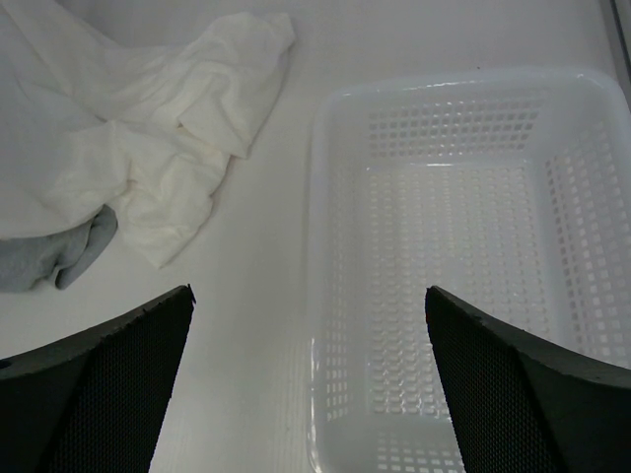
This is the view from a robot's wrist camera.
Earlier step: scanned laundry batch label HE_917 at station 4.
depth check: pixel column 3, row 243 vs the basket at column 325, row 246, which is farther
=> pixel column 3, row 243
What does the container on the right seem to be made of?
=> White plastic
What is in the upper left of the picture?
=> A crumpled white cloth
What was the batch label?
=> The batch label was HE_917.
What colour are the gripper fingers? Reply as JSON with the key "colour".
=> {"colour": "black"}
